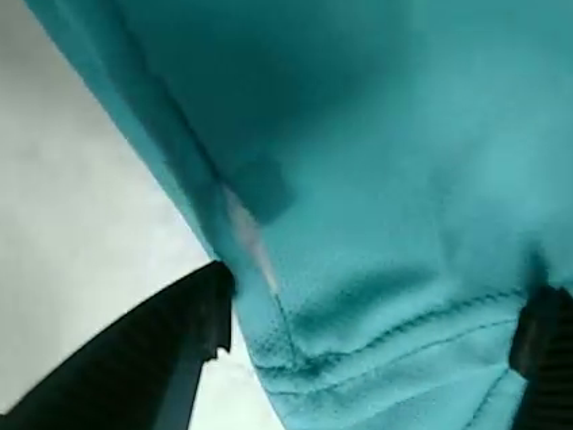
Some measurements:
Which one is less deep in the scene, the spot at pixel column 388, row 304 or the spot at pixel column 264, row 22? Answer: That would be the spot at pixel column 264, row 22.
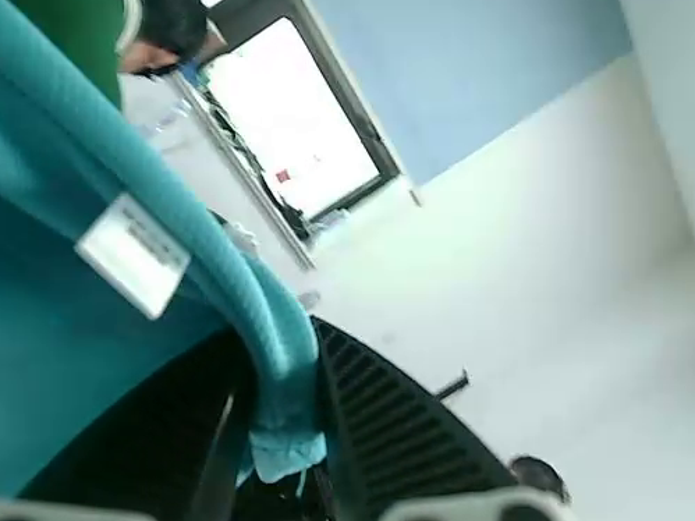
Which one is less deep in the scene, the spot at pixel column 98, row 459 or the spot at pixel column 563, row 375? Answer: That would be the spot at pixel column 98, row 459.
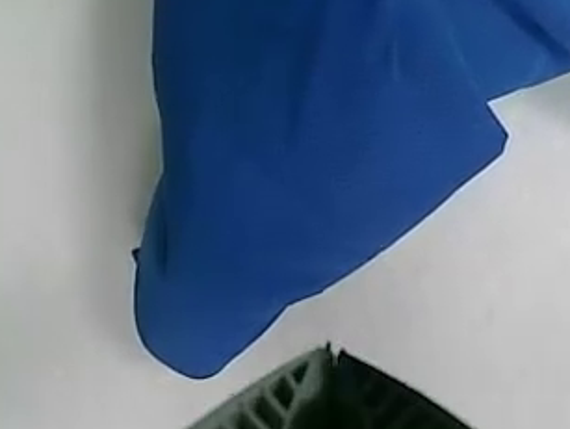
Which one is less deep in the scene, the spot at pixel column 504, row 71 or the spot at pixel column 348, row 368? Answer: That would be the spot at pixel column 348, row 368.
